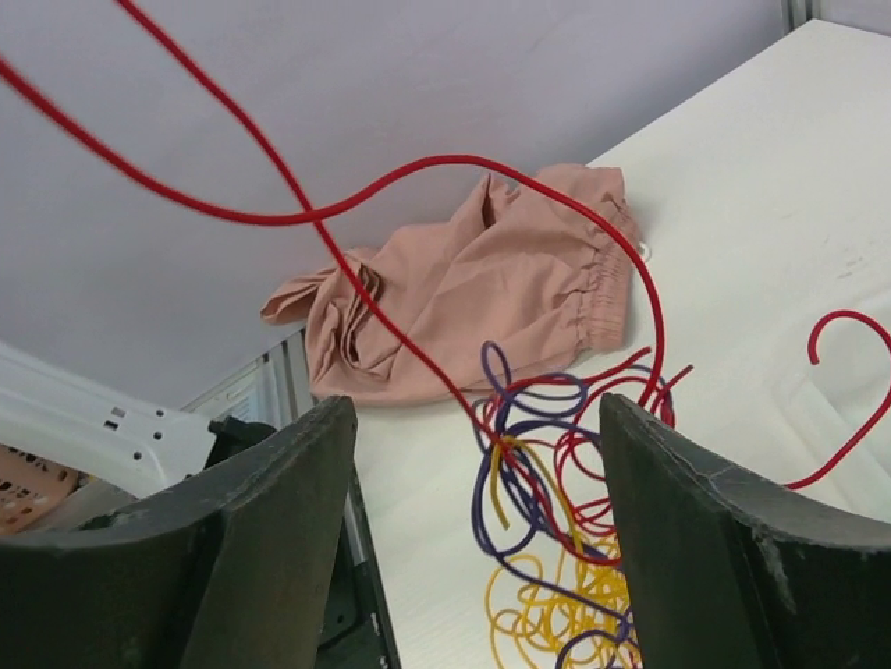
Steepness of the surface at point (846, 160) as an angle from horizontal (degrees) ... 0 deg
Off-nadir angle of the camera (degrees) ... 51 deg
